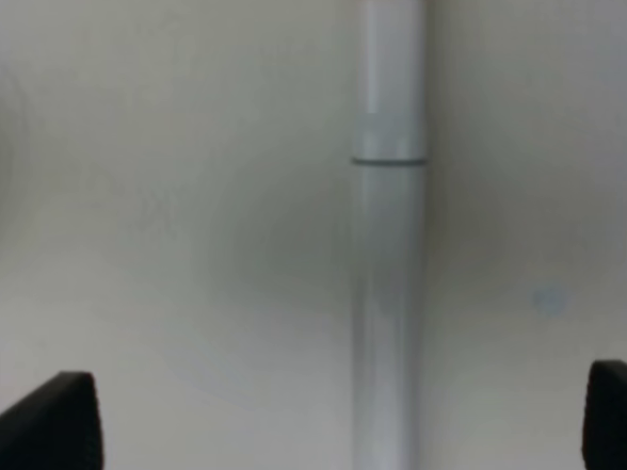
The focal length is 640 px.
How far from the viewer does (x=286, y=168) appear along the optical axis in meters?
0.151

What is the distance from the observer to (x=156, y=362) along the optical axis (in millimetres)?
169

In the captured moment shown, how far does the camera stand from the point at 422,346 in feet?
0.524

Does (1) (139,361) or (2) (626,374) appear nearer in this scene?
(2) (626,374)

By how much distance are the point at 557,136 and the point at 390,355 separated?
2.43 inches

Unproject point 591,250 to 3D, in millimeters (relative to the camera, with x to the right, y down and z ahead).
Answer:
(64, 4, 149)

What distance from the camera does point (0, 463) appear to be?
88 mm

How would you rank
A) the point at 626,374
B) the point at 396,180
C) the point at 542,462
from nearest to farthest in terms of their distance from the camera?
the point at 626,374 < the point at 396,180 < the point at 542,462

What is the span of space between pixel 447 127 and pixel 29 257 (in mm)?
108

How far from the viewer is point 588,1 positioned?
0.442 feet

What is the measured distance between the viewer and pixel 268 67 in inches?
5.72

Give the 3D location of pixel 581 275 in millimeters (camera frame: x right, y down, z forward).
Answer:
(63, 10, 151)

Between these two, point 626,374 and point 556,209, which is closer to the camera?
point 626,374

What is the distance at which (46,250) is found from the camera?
0.164 metres

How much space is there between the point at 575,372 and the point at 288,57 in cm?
10.2

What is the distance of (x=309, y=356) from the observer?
0.537 ft

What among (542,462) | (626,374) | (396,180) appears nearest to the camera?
(626,374)

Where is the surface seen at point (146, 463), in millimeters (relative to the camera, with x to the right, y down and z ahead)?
(-46, 62, 178)

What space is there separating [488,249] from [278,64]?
65 millimetres

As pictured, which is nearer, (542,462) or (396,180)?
(396,180)

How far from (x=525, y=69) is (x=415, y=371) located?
2.91 inches

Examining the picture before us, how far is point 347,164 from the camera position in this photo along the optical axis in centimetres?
14.9

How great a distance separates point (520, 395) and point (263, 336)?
6.6cm
